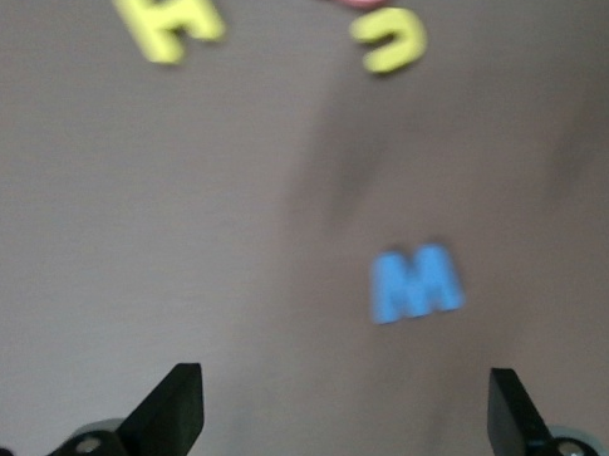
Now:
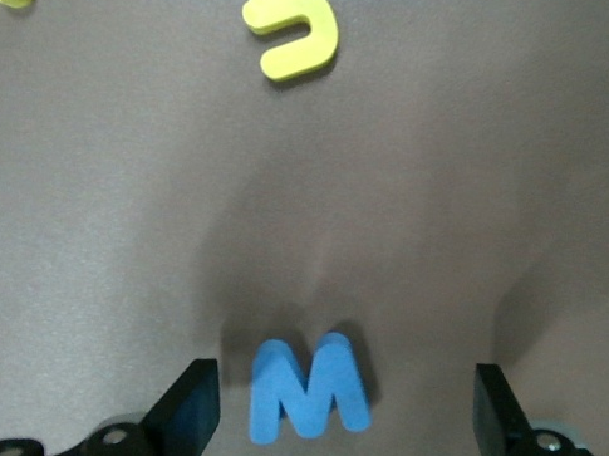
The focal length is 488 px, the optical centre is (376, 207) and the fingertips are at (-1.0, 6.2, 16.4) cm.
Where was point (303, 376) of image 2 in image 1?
[408, 275]
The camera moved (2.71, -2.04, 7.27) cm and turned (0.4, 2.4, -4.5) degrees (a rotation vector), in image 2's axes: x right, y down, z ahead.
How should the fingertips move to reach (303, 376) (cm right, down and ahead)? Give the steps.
Same point in image 1: (408, 275)
Lens distortion: small
With the camera's turn undone = (408, 275) rotated by (-0.4, -2.4, 4.5) degrees = (382, 280)
Parallax in y = 280 - 376 = -96 px
Pixels from centre = 280 - 207 = 73 px
Depth = (focal length * move down - pixels from centre * move ahead) / parallax = (488 * (-2.04) - 73 * 7.27) / (-96) = (-995.52 - 530.71) / (-96) = -1526.23 / (-96) = 15.9 cm
Right of the camera = (x - centre x) * depth / focal length = (303 - 376) * 15.9 / 488 = -2.4 cm
Down from the camera = (y - centre y) * depth / focal length = (376 - 207) * 15.9 / 488 = 5.5 cm
From the fingertips = (right, down, depth) - fingertips = (-2.4, 5.5, 15.9) - (-1.0, 6.2, 16.4) = (-1.4, -0.7, -0.5) cm
Is that point where the fingertips would close? yes
